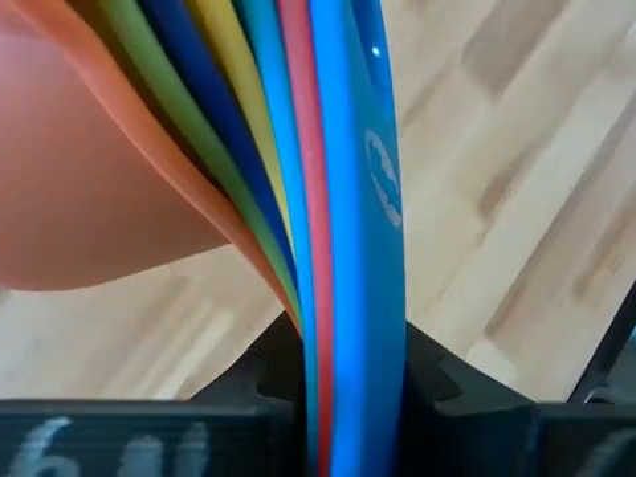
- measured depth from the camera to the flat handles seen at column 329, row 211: 2.4 in
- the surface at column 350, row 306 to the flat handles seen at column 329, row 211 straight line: 0.6 in
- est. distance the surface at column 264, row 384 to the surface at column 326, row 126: 1.5 in
